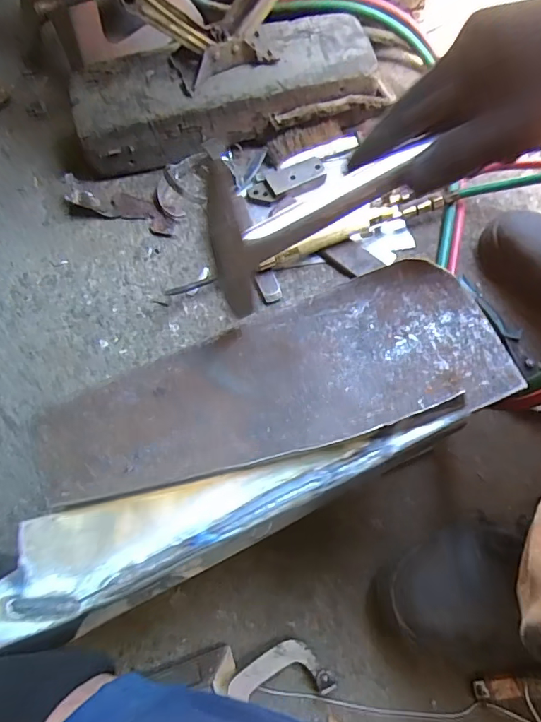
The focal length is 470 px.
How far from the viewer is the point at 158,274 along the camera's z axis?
656 mm

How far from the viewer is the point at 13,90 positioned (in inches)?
31.58

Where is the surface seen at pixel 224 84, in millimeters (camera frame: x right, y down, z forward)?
(-62, -373, 643)

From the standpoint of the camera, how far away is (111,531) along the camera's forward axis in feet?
0.96

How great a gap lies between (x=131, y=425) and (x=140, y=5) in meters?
0.49

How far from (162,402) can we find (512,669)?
17.36 inches

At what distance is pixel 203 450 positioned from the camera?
309 millimetres

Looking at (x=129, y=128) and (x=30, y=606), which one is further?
(x=129, y=128)

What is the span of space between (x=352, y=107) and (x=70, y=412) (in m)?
0.60

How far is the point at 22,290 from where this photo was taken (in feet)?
2.15

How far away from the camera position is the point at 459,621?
1.419 feet

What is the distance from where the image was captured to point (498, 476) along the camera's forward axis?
54.4 cm

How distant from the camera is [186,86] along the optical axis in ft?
2.11

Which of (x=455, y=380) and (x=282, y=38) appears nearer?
(x=455, y=380)

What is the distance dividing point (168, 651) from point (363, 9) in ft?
2.90

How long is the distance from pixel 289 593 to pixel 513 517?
0.24m

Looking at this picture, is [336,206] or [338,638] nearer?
[336,206]

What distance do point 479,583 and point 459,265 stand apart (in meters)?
0.41

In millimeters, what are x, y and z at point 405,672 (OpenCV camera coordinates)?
(135, 314, 476)

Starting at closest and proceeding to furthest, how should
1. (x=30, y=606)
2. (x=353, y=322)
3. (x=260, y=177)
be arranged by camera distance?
(x=30, y=606) → (x=353, y=322) → (x=260, y=177)

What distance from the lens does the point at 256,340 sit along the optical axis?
1.107ft

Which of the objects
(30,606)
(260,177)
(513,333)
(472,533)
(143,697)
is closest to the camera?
(143,697)

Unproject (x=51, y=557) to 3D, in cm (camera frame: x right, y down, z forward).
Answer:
(-13.4, 12.1, 29.0)
